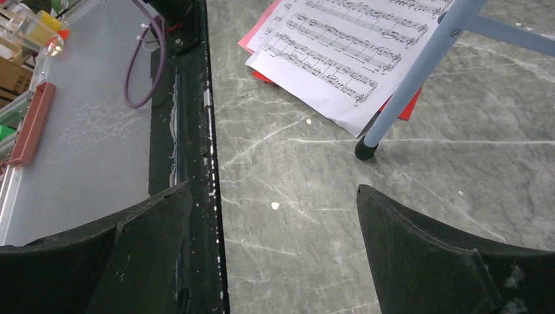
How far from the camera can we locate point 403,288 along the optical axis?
9.0cm

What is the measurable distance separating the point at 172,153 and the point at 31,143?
1.418 feet

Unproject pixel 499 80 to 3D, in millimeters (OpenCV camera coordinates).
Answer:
(205, -72, 267)

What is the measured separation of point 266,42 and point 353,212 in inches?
10.62

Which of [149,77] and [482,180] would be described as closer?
[482,180]

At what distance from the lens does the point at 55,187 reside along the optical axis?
533 millimetres

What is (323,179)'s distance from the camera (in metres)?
0.31

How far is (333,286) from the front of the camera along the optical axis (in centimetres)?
26.7

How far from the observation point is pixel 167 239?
0.12m

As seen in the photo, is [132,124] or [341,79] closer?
[341,79]

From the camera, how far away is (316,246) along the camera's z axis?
0.29m

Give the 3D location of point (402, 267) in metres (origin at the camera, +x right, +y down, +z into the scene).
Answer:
(0.039, 0.036, 0.091)

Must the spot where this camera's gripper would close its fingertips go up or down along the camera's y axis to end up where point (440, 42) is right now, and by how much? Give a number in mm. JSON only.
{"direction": "up", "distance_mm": 84}

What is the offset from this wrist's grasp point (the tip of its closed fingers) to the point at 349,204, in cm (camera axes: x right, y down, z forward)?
(7.4, 3.1, 13.8)

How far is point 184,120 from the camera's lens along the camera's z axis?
0.43 meters

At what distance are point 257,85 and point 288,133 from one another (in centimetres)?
9.8

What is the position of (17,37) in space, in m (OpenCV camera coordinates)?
(-0.705, -0.315, 0.750)

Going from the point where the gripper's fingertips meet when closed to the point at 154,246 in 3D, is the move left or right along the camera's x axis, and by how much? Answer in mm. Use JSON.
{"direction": "left", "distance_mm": 43}

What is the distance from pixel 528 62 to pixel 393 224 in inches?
10.76

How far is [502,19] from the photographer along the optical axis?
28.4cm

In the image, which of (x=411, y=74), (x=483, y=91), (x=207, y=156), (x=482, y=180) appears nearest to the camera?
(x=411, y=74)

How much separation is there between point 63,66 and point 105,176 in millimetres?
428

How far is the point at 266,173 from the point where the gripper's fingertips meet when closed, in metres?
0.19

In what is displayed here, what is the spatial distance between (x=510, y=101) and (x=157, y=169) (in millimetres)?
433

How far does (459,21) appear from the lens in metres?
0.15

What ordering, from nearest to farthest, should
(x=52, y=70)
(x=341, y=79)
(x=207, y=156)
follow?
(x=341, y=79) < (x=207, y=156) < (x=52, y=70)

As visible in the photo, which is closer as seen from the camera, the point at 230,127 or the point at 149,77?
the point at 230,127
